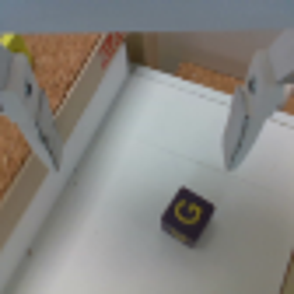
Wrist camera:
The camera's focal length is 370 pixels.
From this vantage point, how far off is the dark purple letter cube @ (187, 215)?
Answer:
30.5 centimetres.
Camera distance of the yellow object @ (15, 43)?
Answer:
25.7 centimetres.
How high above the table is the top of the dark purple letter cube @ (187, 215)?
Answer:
3.8 centimetres.
